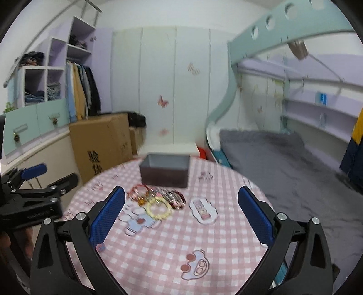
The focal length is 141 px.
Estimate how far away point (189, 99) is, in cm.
151.4
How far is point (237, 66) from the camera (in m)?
1.33
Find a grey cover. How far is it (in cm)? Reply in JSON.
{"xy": [283, 163], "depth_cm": 87.5}
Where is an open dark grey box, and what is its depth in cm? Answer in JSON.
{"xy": [165, 170], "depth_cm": 38.2}
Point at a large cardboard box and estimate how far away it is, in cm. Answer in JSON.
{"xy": [102, 145], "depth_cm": 91.4}
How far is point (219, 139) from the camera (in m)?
1.43
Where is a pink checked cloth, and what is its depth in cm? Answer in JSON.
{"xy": [172, 245], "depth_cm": 22.5}
